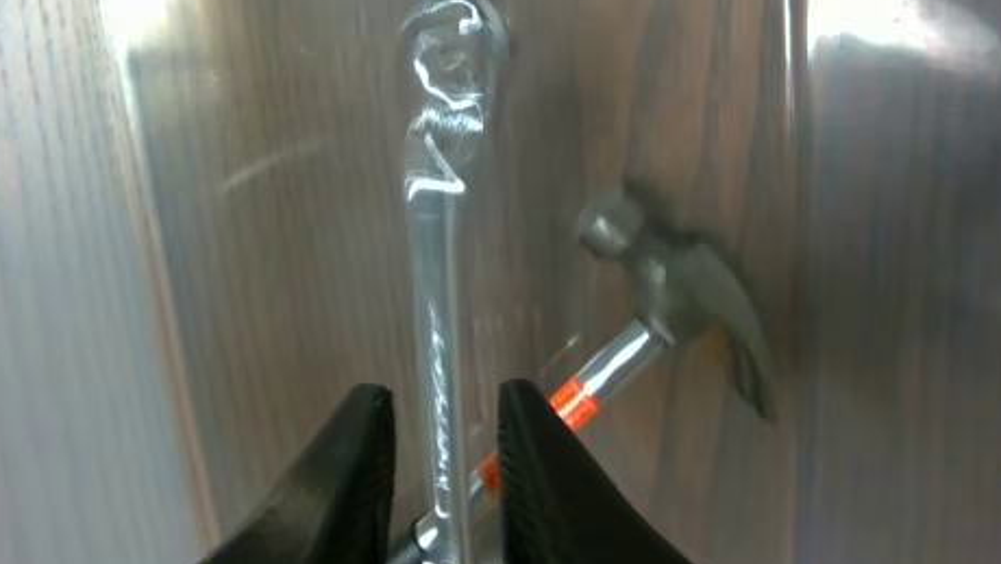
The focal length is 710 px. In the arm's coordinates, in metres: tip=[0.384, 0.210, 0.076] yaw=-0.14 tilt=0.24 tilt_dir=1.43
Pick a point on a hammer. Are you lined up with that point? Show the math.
Hammer: pixel (688, 292)
Spot straight below the gripper: (434, 252)
Error right in the picture ≈ 0.065 m
Error up in the picture ≈ -0.010 m
Picture right, in the arm's axes = (cos(yaw), sin(yaw)) = (cos(-0.14), sin(-0.14)) = (0.990, -0.140)
Picture up, in the arm's axes = (-sin(yaw), cos(yaw)) = (0.140, 0.990)
Move = error right * picture right + error up * picture up = 0.065 * (0.990, -0.140) + (-0.010) * (0.140, 0.990) = (0.063, -0.019) m
Goal = tip + move = (0.384, 0.210) + (0.063, -0.019) = (0.447, 0.191) m
Length of the move = sqrt(0.063^2 + (-0.019)^2) = 0.066 m
Lined up (within 0.02 m)? 0.066 >= 0.02, so no
